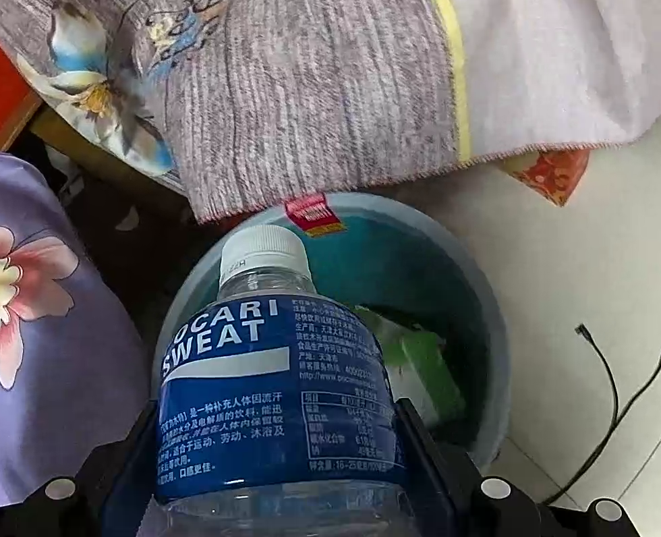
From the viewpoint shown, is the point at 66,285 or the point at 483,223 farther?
the point at 483,223

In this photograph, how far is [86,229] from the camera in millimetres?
575

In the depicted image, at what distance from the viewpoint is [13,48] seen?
12.73 inches

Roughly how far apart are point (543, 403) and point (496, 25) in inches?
20.13

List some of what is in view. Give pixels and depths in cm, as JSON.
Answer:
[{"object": "blue label", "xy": [278, 396], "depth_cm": 8.1}]

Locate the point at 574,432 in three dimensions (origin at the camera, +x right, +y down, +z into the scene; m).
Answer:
(0.371, 0.229, 0.505)

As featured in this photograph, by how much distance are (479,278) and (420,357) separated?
12.0 centimetres

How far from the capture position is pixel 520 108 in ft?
0.945

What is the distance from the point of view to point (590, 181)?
2.087ft

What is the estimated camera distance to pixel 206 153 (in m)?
0.296

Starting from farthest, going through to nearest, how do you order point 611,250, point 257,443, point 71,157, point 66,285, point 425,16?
point 611,250
point 71,157
point 66,285
point 425,16
point 257,443

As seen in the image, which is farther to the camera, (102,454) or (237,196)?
(237,196)

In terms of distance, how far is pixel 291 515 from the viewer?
3.03 inches

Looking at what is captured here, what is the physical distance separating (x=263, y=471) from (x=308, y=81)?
261mm

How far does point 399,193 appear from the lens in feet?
2.508

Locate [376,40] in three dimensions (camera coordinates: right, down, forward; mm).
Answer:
(36, -157, 256)

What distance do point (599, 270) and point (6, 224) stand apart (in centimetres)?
79.7

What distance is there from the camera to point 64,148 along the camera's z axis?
48.1cm
